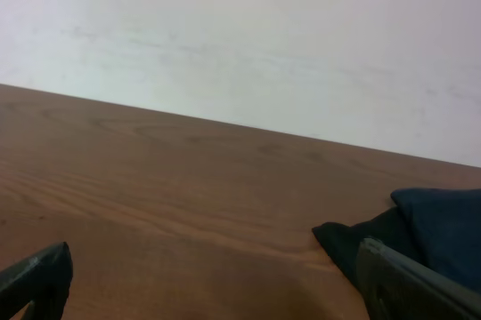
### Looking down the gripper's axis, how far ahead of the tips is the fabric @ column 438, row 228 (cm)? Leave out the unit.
21.2

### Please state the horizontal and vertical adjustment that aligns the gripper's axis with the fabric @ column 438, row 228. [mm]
right by 275, then down by 150

